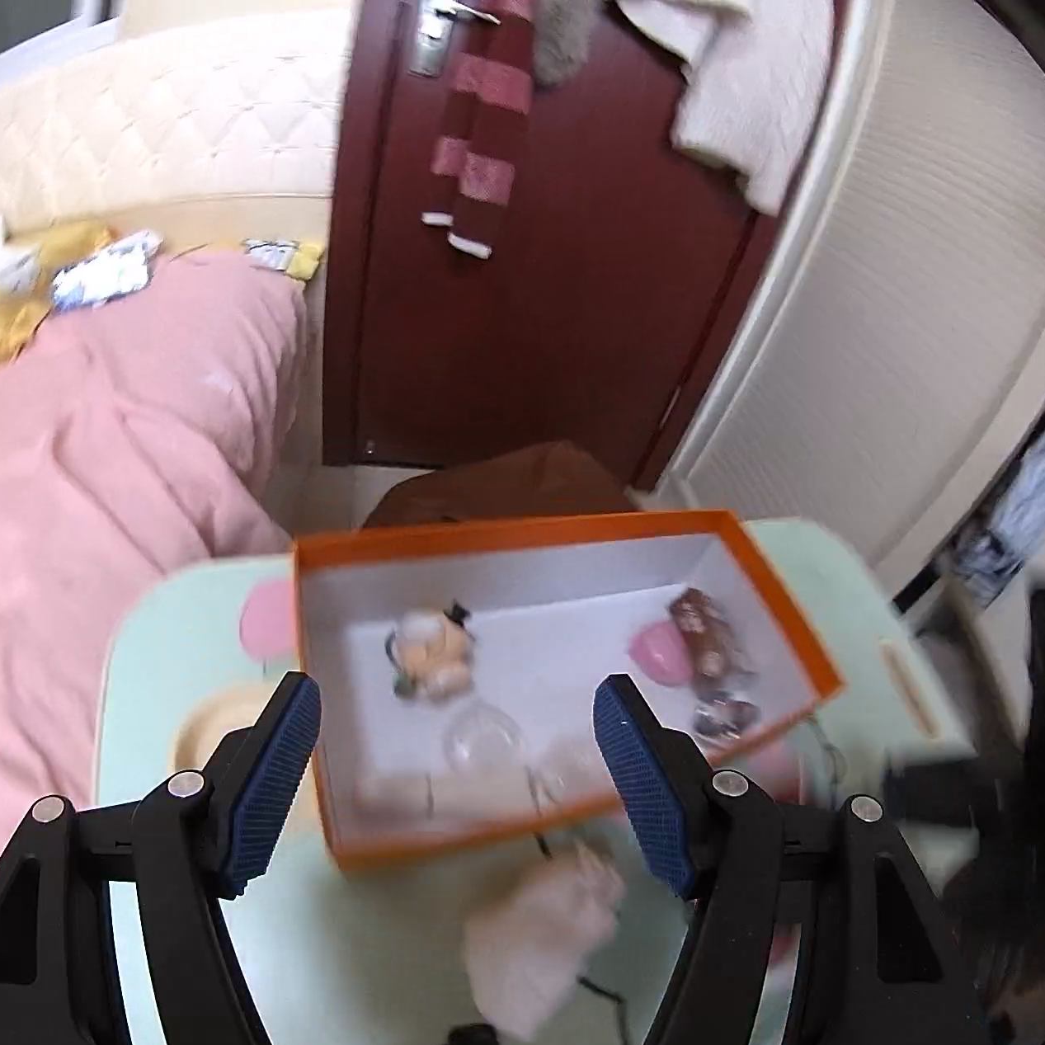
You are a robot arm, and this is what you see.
Query: Would the small doll located at [432, 651] need a longer hook than the dark red door located at [522, 289] to pull it in to the camera?
Result: no
Query: Moving sideways at a steady speed, the brown carton located at [703, 630] would exit the picture slowest by heading which way, right or left?
Result: left
